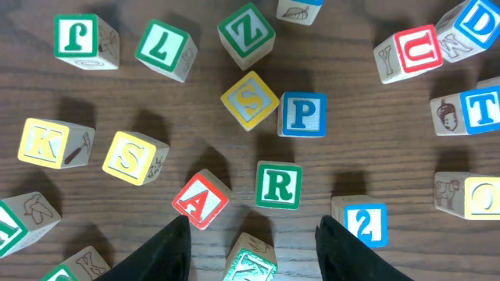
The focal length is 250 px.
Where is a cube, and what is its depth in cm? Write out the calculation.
Position in the image: (56, 140)
Endpoints: (51, 167), (61, 121)
Apparent span = √((61 − 51)² + (167 − 121)²) = 47 px
Physical span ≈ 3.2 cm
Distance = focal length × physical span ÷ apparent span = 250 × 3.2 ÷ 47 = 17.0 cm
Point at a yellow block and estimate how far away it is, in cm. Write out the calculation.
Position in the image: (251, 101)
Endpoints: (235, 83), (264, 117)
Apparent span = √((264 − 235)² + (117 − 83)²) = 45 px
Physical span ≈ 3.1 cm
Distance = focal length × physical span ÷ apparent span = 250 × 3.1 ÷ 45 = 17.2 cm
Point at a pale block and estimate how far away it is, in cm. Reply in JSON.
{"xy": [86, 37], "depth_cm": 17.3}
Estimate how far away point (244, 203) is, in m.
0.20
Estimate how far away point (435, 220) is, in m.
0.20
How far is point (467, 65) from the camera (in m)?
0.21
